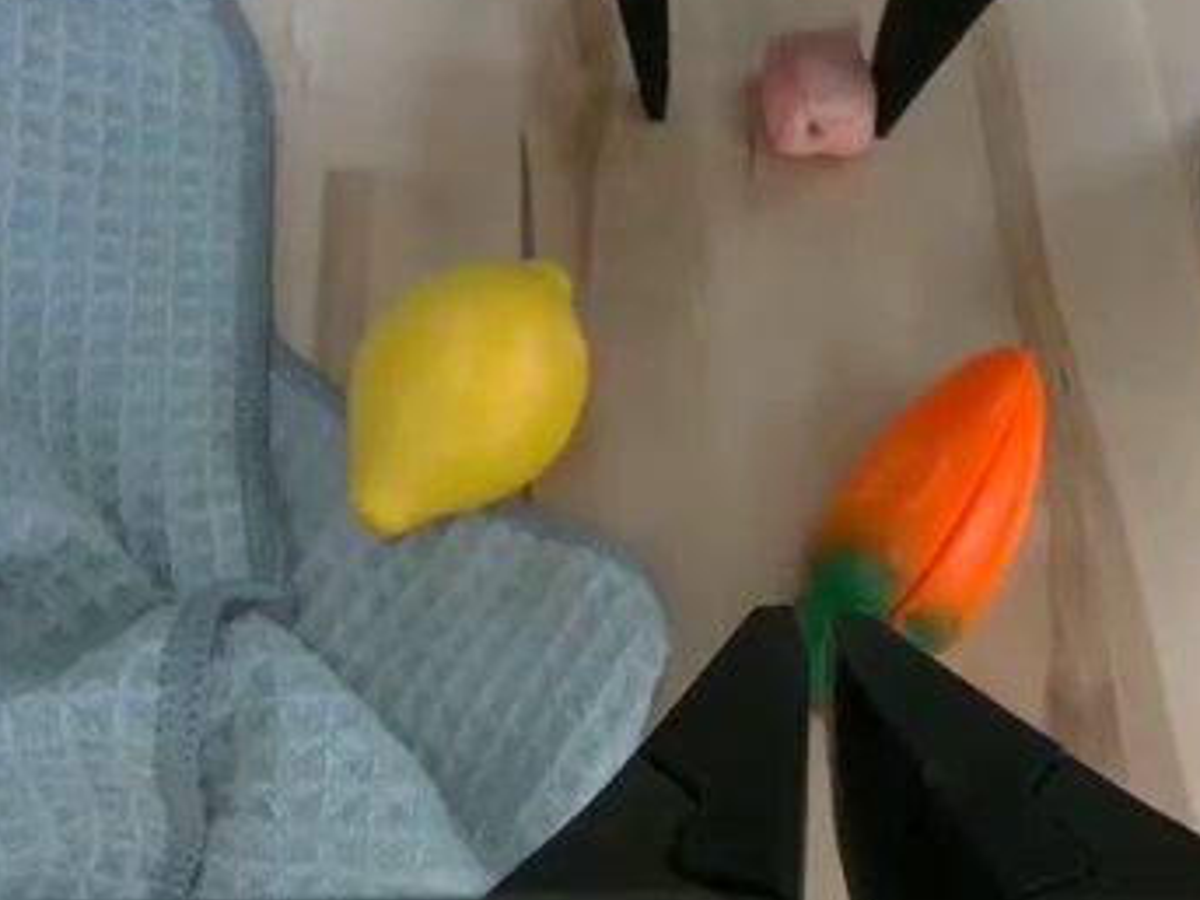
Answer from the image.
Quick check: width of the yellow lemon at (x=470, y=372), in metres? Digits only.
0.043

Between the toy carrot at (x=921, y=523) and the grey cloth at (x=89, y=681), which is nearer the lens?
grey cloth

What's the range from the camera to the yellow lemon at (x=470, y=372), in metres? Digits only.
0.210

